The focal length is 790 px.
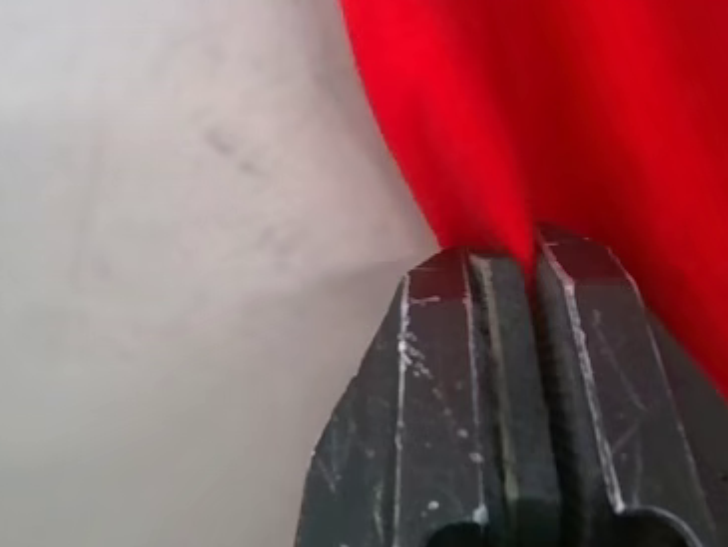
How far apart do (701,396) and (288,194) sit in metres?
0.05

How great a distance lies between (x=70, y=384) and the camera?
9.6cm

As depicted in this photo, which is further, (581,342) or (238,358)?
(238,358)

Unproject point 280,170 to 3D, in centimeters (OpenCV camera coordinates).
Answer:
(-1.0, -1.3, 9.7)

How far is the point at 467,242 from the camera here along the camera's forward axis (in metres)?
0.08

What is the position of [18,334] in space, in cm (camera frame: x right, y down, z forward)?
(-4.0, 0.7, 9.5)

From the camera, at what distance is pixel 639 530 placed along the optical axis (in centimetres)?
5.7

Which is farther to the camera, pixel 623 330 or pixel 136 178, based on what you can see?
pixel 136 178

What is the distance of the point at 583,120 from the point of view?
9.1 centimetres

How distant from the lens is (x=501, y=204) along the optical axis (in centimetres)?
8.3

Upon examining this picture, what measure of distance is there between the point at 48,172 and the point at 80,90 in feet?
0.03

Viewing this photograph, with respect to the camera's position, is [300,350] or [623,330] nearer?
[623,330]

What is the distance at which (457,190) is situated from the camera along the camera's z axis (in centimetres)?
8.5

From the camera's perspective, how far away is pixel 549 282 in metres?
0.07

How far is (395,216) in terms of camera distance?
3.90 inches

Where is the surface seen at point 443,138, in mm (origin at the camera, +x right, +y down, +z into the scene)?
(9, -15, 85)

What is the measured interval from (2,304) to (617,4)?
3.17 inches

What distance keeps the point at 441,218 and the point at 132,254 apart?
37 millimetres

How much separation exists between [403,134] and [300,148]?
16 millimetres

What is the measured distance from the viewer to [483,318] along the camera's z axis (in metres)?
0.07
